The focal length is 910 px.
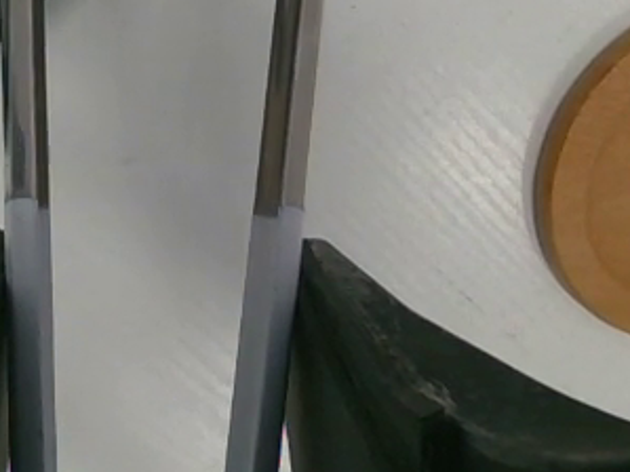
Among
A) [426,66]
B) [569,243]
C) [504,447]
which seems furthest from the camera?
[569,243]

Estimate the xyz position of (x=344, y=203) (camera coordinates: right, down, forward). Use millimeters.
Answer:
(6, -8, 220)

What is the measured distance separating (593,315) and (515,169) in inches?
1.95

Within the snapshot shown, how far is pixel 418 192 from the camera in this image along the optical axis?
8.84 inches

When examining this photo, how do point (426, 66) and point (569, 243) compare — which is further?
point (569, 243)

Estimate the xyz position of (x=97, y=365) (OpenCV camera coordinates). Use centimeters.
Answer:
(-5.3, 3.2, 22.2)

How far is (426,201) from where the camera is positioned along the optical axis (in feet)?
0.74

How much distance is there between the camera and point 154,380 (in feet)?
0.75

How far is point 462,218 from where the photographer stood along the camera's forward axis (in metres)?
0.23

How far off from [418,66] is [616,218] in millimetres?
65

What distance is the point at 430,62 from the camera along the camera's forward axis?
0.21 metres

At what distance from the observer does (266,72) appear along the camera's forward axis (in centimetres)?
20.2

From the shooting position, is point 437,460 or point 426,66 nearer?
point 437,460

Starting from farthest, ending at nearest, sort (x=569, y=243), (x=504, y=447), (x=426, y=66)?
(x=569, y=243) > (x=426, y=66) > (x=504, y=447)

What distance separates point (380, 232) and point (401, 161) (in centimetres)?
1.9

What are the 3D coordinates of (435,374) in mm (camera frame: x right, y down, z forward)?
(11, 12, 89)

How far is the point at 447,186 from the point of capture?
0.23 meters

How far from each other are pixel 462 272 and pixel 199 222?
68mm

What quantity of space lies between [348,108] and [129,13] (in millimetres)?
55

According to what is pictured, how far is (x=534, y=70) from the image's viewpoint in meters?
0.22

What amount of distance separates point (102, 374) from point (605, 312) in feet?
0.42

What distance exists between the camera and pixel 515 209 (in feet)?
0.77
